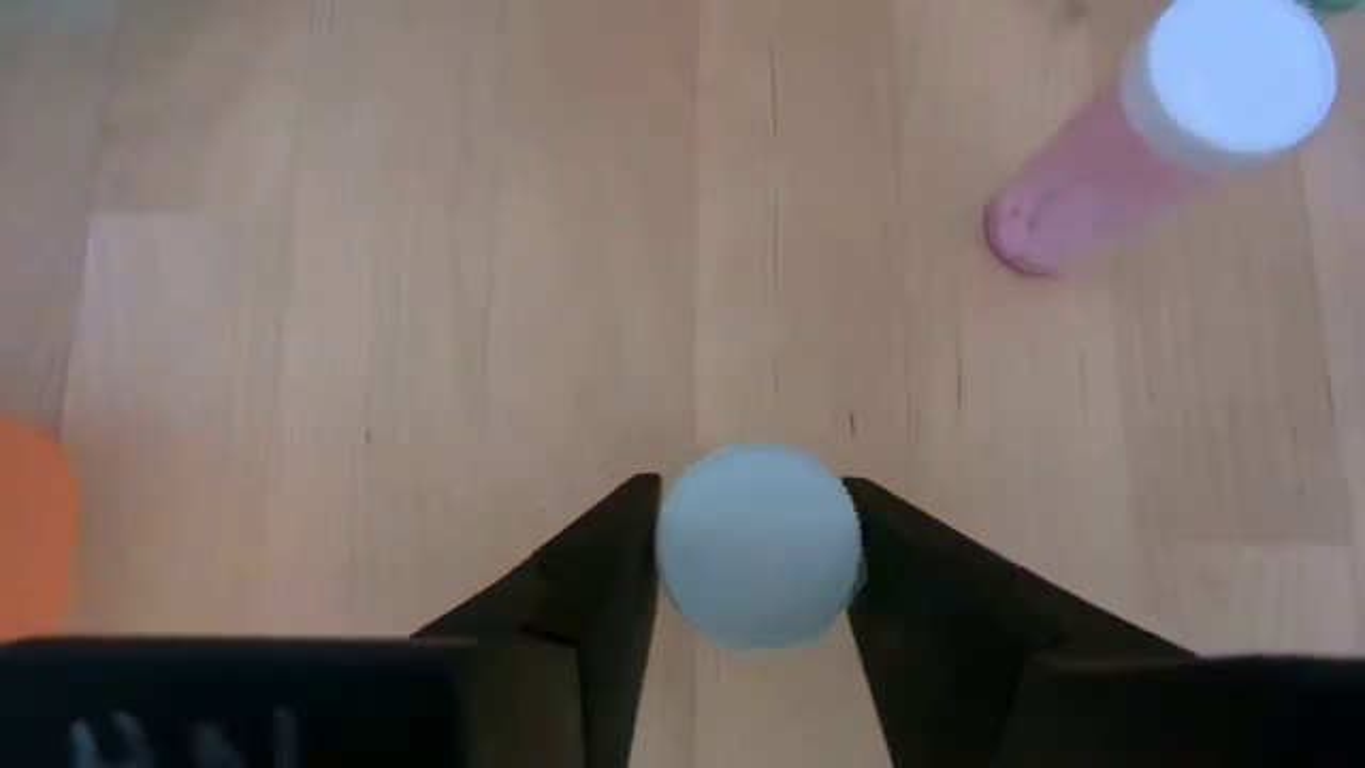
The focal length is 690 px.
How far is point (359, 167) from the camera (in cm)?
15.7
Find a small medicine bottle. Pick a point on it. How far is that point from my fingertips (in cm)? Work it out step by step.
Where the fingertips would meet: at (752, 512), depth: about 11.0 cm
Small medicine bottle: at (758, 551), depth: about 8.3 cm
Forward = object depth - fingertip depth = 8.3 - 11.0 = -2.7 cm
Right of the fingertips: about -0.2 cm
Down from the fingertips: about 0.0 cm
Distance = sqrt(forward^2 + right^2 + down^2) = sqrt((-2.7)^2 + (-0.2)^2 + 0.0^2) = 2.7 cm
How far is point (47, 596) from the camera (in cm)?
13.0
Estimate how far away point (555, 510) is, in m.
0.14
